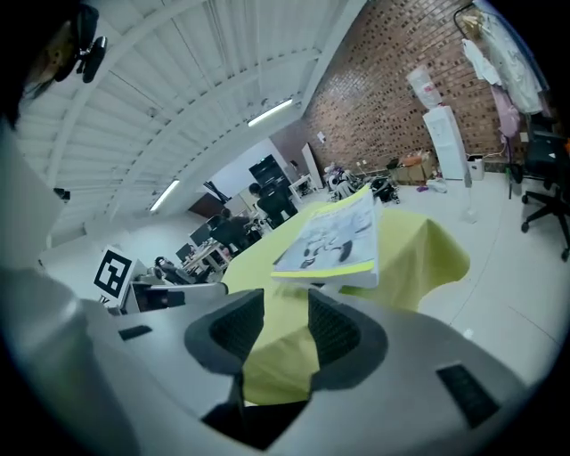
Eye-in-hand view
Q: For this image, determine the depth of the top book at (x=334, y=235). Reply in plain English.
A: The photo places the top book at (x=334, y=235) at a depth of 0.25 meters.
Q: Camera-to-surface at (x=304, y=179) range? Reply in plain English.
A: In camera coordinates, the surface at (x=304, y=179) has a depth of 4.59 meters.
Q: From the camera, how far is the surface at (x=289, y=115)? Reply in plain English.
A: The surface at (x=289, y=115) sits 3.54 meters from the camera.
Q: Between the top book at (x=334, y=235) and the surface at (x=289, y=115), what's the distance? Reply in plain English.
A: The vector from the top book at (x=334, y=235) to the surface at (x=289, y=115) has a length of 4.80 meters.
